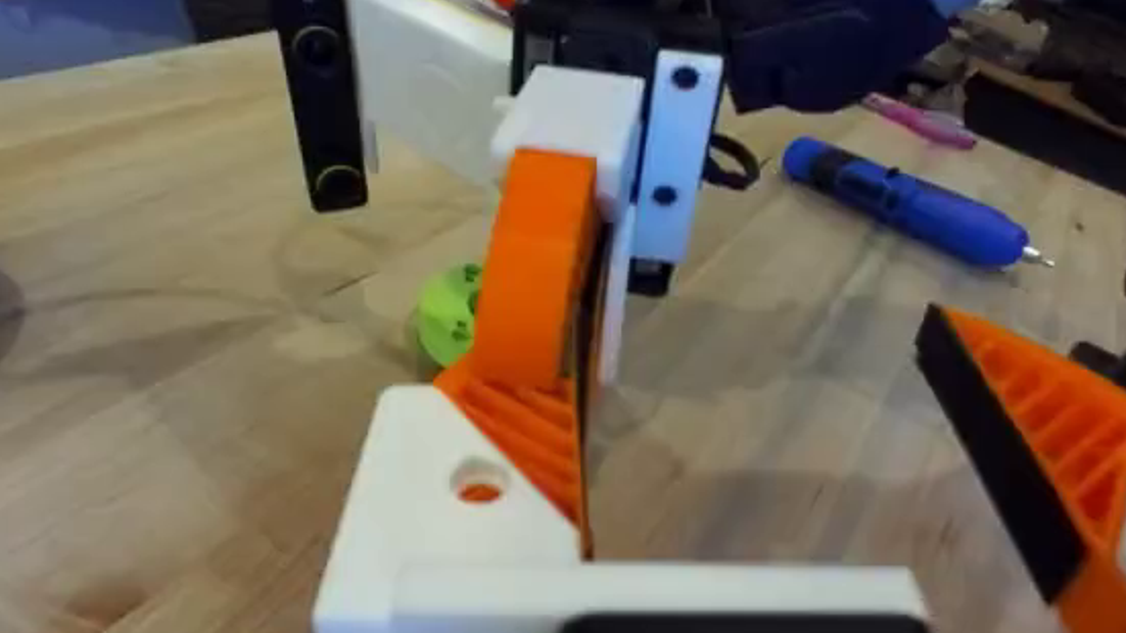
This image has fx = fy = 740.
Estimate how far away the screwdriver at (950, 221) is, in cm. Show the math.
Physical size ≈ 24.3 cm
Opposite edges: (790, 147), (1049, 267)
Apparent size = sqrt((1049 - 790)^2 + (267 - 147)^2) = 285 px
Depth = focal length * physical size / apparent size = 740 * 24.3 / 285 = 63.1 cm
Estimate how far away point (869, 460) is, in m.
0.410
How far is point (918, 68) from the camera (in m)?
1.372
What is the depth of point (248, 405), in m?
0.347
